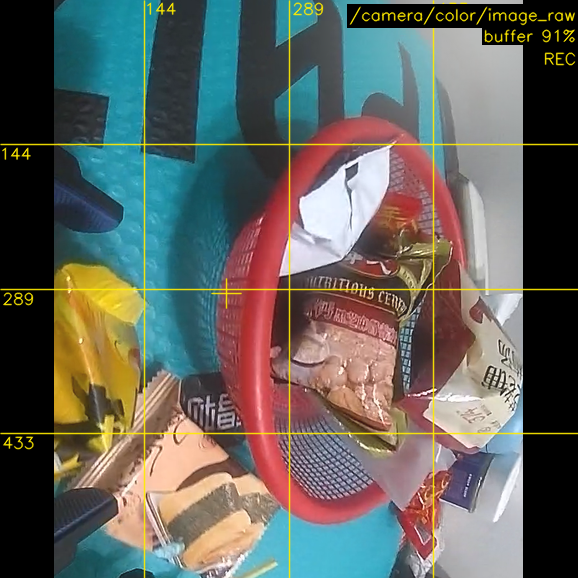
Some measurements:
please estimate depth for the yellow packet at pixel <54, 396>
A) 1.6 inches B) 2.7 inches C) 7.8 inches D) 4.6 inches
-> B)
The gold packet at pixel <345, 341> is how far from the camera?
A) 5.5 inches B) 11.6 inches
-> A)
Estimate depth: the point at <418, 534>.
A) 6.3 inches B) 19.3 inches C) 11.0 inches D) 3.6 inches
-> C)
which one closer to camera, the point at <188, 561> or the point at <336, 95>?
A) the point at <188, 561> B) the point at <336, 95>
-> A)
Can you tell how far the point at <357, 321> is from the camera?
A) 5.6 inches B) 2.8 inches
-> A)
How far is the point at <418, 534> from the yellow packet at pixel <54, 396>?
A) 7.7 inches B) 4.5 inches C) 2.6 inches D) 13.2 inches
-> D)
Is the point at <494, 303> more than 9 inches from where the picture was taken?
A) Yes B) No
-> A)
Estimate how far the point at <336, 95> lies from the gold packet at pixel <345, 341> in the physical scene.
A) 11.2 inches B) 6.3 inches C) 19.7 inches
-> B)
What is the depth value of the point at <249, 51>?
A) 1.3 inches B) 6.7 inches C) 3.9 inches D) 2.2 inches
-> B)
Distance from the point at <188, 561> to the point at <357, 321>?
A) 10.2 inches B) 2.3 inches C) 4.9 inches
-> C)
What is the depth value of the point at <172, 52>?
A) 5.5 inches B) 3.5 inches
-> A)
